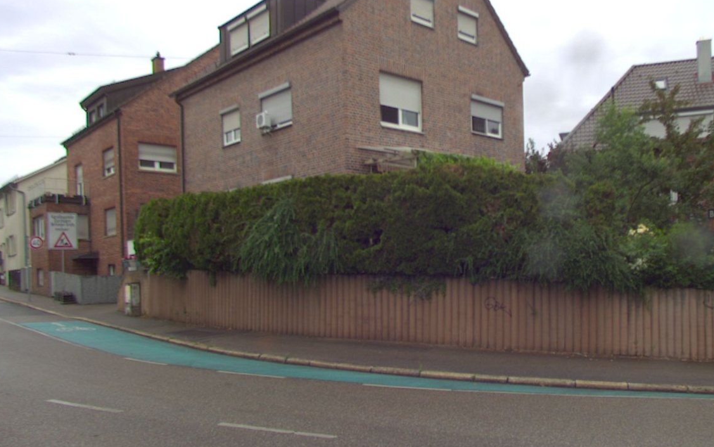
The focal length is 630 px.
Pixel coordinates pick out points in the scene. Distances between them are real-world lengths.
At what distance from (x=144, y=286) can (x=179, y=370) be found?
458 inches

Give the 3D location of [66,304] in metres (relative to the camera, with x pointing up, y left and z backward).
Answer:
(-3.57, 12.92, -29.92)

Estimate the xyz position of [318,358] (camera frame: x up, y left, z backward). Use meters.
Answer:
(-2.67, 0.77, -12.86)

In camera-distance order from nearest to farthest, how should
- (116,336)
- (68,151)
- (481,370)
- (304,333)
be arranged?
(481,370) < (304,333) < (116,336) < (68,151)

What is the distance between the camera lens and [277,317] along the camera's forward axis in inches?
666

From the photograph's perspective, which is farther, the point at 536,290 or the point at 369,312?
the point at 369,312

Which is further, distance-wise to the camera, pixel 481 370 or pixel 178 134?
pixel 178 134

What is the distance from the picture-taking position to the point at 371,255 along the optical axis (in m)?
15.1

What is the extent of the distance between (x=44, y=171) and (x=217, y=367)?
36.2 m

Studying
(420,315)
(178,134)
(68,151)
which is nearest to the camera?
(420,315)

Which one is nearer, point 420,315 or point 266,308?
point 420,315

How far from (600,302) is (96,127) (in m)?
28.2

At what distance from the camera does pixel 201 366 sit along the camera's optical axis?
12640 millimetres

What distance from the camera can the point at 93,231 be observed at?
34864mm

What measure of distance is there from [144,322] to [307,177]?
7367 millimetres

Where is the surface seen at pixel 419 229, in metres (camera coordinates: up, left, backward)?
(-0.14, -1.45, -14.45)

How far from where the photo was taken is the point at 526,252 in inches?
537

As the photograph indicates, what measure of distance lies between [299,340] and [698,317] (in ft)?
31.0

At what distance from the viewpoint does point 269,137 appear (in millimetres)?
21562

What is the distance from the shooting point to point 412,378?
432 inches

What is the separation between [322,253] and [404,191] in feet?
8.43

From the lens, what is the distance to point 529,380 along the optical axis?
1025cm

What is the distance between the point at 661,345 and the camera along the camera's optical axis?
13343 millimetres
